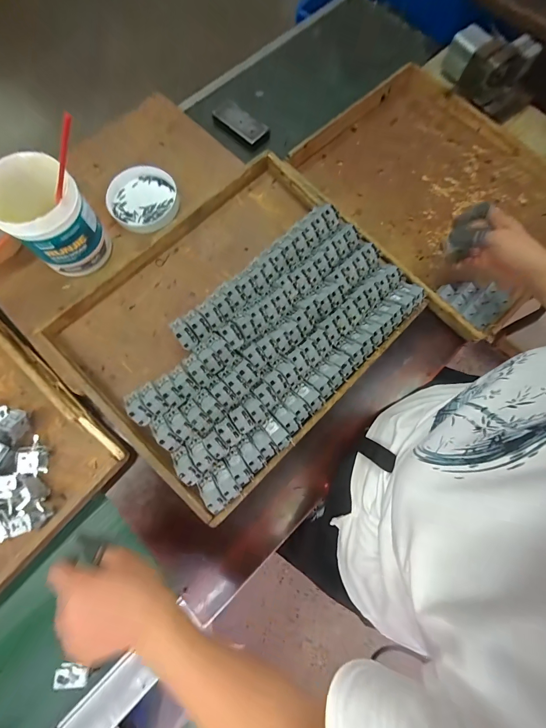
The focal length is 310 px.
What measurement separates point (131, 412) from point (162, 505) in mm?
166

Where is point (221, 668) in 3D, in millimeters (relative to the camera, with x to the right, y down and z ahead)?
(-48, 285, 290)

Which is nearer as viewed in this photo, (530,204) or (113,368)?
(113,368)

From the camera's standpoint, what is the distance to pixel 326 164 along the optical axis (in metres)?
0.628

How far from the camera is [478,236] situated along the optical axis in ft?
1.532

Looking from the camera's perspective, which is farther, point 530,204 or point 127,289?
point 530,204

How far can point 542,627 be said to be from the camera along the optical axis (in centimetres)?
13.0

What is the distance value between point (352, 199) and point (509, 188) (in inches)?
11.92

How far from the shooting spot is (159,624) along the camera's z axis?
0.992 ft

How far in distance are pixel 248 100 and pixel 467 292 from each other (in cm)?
68.1

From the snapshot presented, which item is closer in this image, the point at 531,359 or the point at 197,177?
the point at 531,359

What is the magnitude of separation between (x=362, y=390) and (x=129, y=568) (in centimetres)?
42.0

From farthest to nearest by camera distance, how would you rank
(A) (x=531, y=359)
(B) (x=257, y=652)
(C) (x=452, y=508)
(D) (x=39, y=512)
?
(B) (x=257, y=652)
(D) (x=39, y=512)
(A) (x=531, y=359)
(C) (x=452, y=508)

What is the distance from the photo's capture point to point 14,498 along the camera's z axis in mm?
439

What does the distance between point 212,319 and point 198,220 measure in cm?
19.2

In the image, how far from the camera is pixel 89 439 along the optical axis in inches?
19.42

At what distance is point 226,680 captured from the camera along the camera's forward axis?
0.925 ft

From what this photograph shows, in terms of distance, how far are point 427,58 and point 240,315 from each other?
2.455 ft

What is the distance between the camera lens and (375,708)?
17.6cm

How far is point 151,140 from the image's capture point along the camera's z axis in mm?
612

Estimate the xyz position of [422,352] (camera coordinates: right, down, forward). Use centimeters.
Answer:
(27.0, -2.1, 56.0)

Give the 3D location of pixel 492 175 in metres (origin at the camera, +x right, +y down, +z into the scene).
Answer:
(0.449, -0.387, 0.636)

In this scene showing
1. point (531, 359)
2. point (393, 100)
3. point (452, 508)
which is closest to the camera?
point (452, 508)
